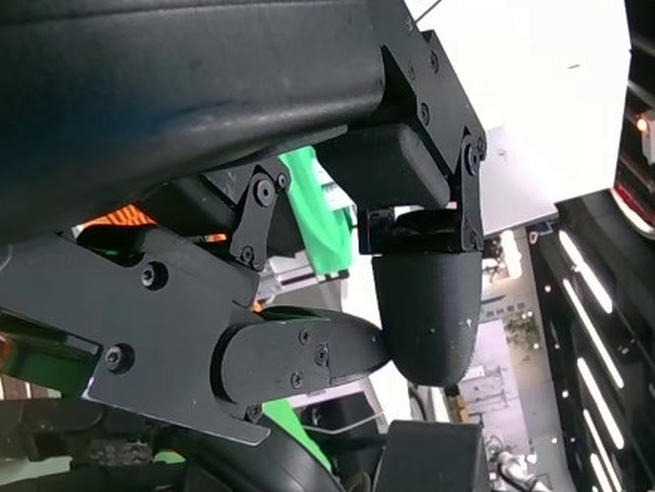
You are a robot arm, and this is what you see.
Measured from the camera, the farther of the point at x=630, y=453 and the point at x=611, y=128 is the point at x=630, y=453.
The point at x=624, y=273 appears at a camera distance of 5.58 m.
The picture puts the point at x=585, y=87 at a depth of 2.09 m.
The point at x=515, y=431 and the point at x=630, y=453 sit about 1.36 m from each other.
